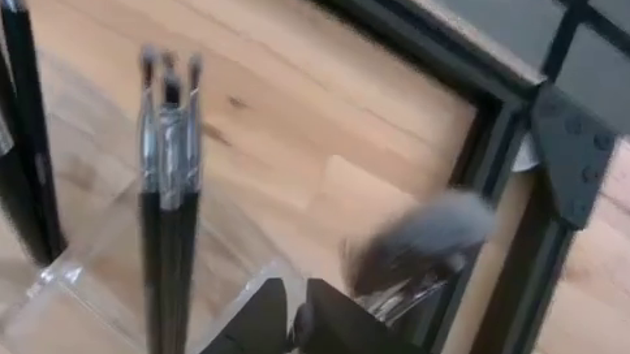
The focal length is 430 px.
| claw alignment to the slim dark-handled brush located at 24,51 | 7.0 cm to the left, then 5.9 cm up |
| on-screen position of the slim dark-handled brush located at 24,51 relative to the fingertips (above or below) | above |
